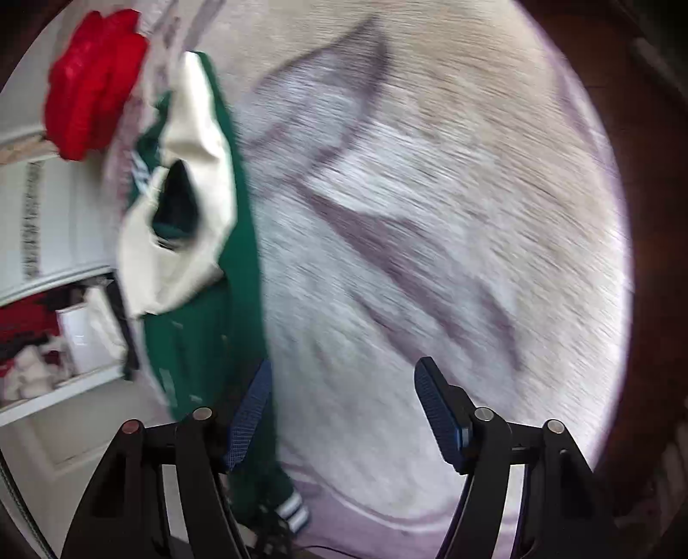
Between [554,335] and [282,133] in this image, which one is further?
[282,133]

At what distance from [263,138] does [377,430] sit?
276 mm

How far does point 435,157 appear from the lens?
148 millimetres

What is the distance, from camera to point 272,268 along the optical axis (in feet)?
0.737

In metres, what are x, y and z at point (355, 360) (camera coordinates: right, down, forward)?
(0.010, 0.052, 0.204)

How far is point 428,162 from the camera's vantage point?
0.152 meters

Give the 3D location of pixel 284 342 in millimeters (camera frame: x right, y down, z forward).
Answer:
(-53, 45, 237)

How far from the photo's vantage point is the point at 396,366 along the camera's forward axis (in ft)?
0.625

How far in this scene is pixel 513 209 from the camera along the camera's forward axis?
0.131m

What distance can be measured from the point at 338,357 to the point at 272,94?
10.02 inches

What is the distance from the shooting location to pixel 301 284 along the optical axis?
0.703 ft

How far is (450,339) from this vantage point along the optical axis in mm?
168

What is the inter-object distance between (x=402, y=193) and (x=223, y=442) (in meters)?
0.170

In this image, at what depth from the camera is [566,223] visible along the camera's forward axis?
0.372 feet

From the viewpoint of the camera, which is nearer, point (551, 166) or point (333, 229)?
point (551, 166)

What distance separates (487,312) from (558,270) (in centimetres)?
5.6

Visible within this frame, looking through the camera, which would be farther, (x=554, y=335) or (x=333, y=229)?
(x=333, y=229)

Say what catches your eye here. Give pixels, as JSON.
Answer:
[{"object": "jacket", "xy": [207, 336]}, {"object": "red garment", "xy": [95, 82]}]
